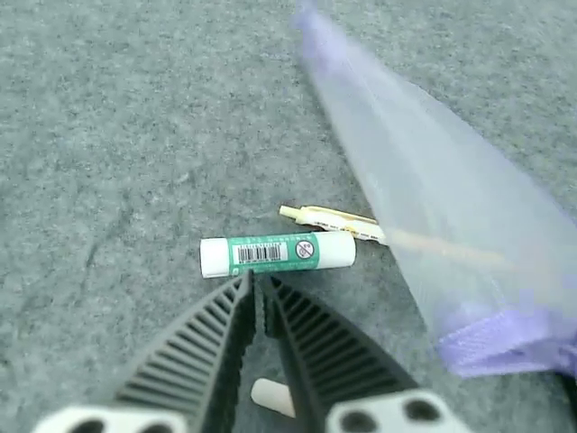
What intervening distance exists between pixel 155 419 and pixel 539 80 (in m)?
0.406

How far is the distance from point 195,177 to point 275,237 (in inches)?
2.61

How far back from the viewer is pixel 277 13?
0.332 m

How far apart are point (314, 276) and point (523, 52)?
1.017 feet

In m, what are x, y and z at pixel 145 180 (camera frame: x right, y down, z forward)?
(-0.081, -0.021, 0.234)

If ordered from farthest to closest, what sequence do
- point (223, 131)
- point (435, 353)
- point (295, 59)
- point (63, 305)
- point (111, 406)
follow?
1. point (295, 59)
2. point (223, 131)
3. point (435, 353)
4. point (63, 305)
5. point (111, 406)

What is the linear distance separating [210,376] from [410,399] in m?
0.040

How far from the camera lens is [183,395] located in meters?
0.080

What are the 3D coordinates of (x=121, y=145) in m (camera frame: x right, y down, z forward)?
(-0.098, -0.042, 0.243)

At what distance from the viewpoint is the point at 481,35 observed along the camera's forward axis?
0.374m

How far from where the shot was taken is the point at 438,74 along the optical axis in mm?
334

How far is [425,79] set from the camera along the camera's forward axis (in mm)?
328

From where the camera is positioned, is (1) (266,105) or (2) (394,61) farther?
(2) (394,61)

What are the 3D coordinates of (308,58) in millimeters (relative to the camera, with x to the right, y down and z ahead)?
(17, -121, 311)

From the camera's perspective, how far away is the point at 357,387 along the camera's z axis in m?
0.082

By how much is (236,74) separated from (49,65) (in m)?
0.120

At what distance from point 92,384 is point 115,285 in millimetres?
46

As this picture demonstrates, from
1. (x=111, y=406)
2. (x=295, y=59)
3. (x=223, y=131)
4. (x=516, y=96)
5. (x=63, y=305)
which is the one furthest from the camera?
(x=516, y=96)

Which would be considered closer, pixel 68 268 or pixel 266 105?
pixel 68 268

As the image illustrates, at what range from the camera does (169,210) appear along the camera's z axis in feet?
0.749

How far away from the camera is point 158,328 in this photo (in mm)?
197

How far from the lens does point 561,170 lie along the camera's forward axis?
30.7 cm

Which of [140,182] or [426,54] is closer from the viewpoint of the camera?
[140,182]
